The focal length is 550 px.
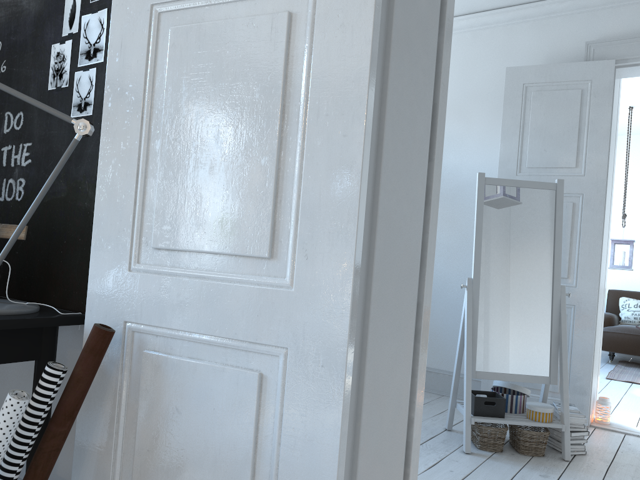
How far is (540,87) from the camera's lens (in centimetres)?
371

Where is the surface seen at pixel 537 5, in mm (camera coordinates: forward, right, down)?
(3799, 1493, -1679)

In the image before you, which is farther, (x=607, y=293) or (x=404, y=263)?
(x=607, y=293)

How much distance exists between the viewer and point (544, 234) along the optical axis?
122 inches

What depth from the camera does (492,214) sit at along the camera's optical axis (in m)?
3.10

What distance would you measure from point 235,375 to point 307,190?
40cm

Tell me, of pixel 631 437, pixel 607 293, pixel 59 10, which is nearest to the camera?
pixel 59 10

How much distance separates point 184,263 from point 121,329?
0.73ft

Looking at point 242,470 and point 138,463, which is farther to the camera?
point 138,463

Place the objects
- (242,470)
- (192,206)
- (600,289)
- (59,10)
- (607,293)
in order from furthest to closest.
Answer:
(607,293), (600,289), (59,10), (192,206), (242,470)

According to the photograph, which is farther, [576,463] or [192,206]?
[576,463]

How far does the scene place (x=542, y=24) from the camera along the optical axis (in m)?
3.87

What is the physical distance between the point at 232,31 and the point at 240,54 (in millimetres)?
55

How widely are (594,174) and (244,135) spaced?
308 cm

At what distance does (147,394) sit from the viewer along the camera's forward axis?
1207 millimetres

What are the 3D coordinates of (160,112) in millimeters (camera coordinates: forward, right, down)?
(1236, -355, -306)

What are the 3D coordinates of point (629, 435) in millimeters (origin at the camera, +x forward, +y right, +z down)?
(3421, 1908, 1147)

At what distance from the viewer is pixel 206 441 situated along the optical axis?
113 cm

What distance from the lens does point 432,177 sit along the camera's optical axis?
4.26 ft

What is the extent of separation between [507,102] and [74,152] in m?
3.06

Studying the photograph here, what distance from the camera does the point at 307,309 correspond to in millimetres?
1051

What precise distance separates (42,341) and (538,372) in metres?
2.55

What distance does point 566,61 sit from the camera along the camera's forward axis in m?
3.77
